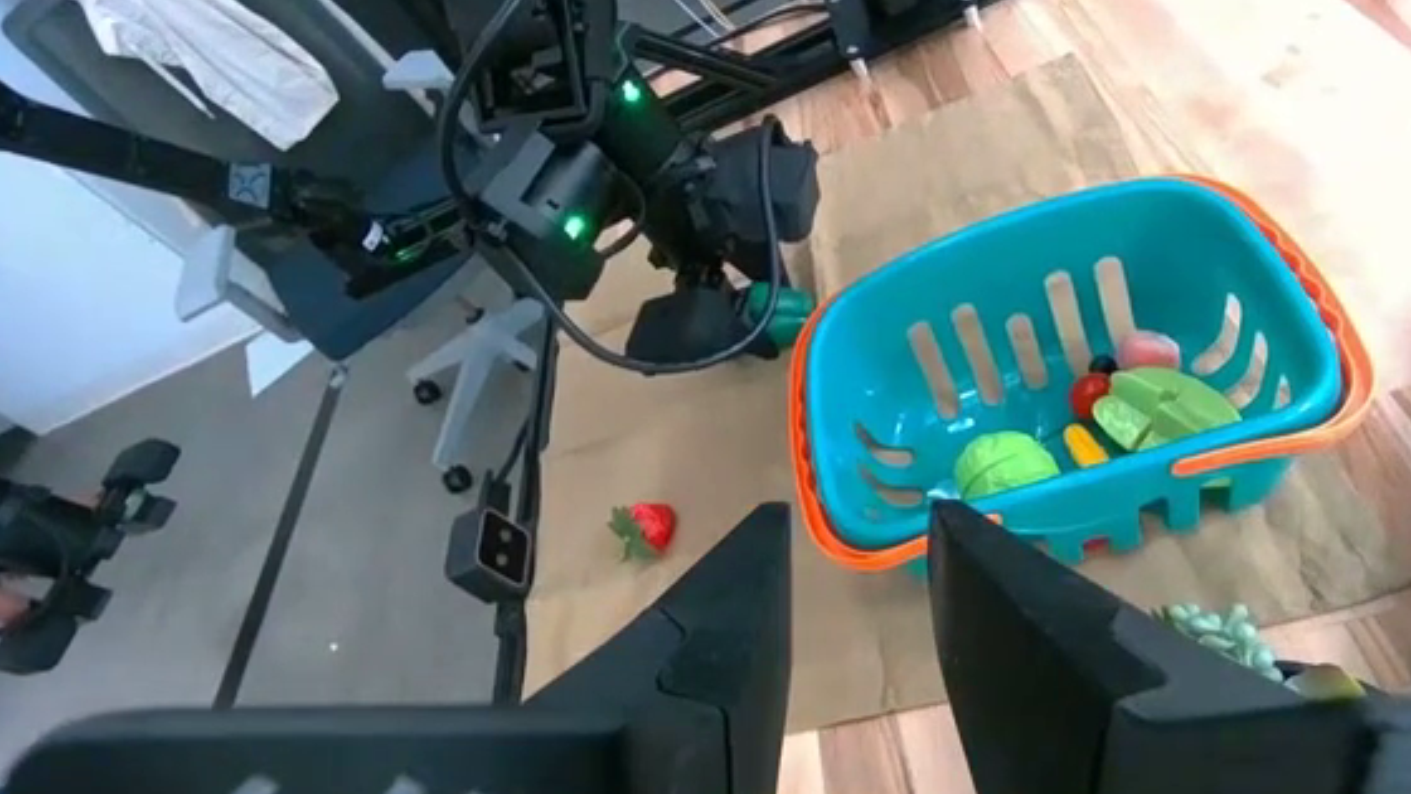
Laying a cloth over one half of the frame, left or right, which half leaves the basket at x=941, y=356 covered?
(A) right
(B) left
(A)
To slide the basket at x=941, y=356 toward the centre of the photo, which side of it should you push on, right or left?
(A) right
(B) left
(A)
